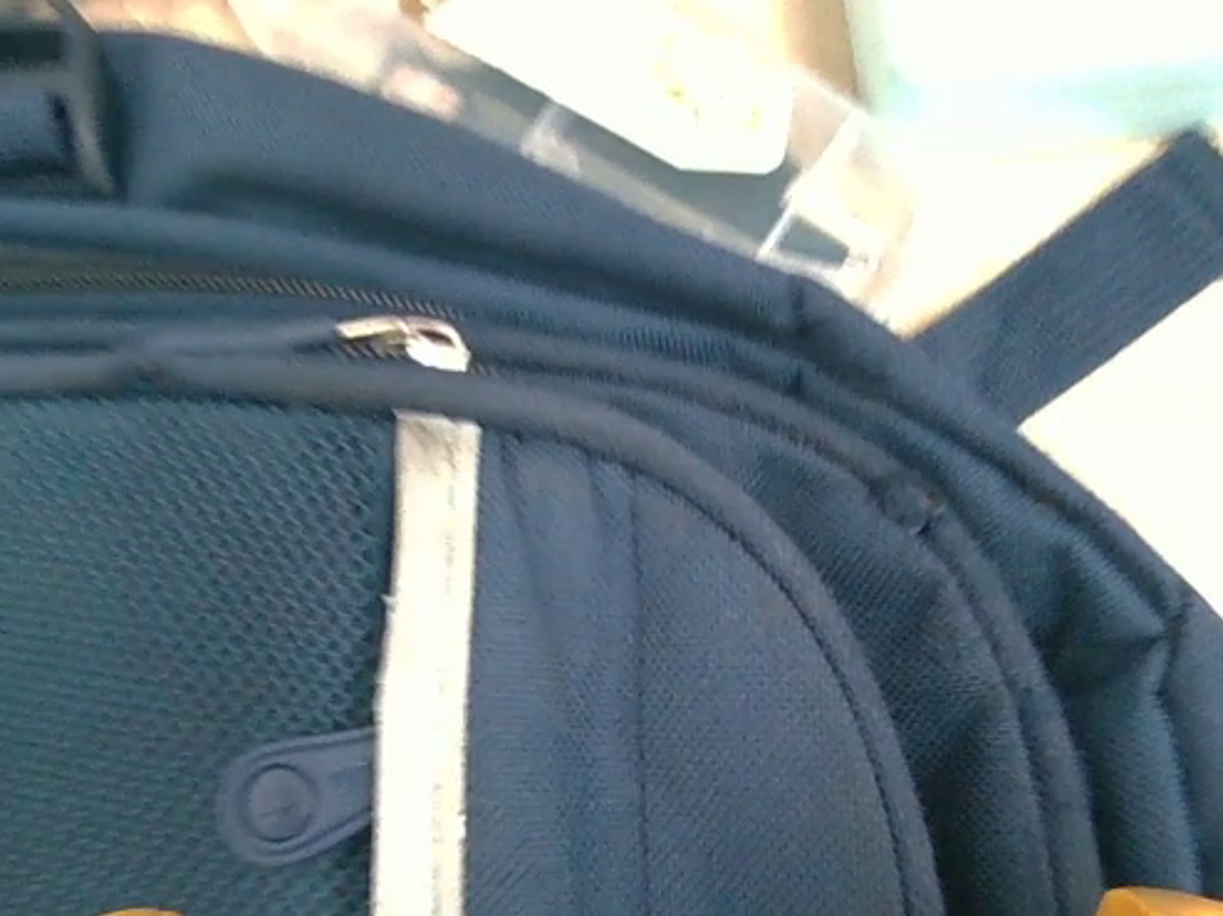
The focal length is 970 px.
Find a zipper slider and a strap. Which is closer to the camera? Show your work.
Zipper slider: pixel (432, 345), depth: about 12.0 cm
Strap: pixel (1187, 221), depth: about 17.0 cm
Comparison: 12.0 < 17.0
Closer: zipper slider
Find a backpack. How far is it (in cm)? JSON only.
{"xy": [637, 731], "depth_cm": 10.7}
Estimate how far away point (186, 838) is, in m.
0.104
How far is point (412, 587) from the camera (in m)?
0.107
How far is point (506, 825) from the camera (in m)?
0.102
